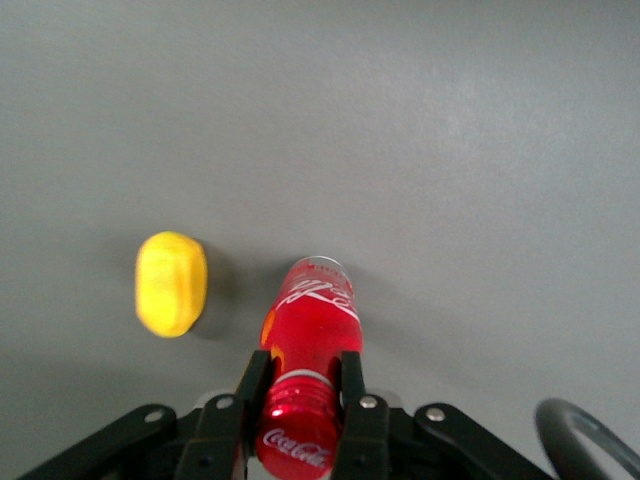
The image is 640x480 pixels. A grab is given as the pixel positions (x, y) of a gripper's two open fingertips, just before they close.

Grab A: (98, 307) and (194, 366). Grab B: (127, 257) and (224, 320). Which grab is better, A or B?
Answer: B

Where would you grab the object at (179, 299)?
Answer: [[128, 282], [229, 284]]

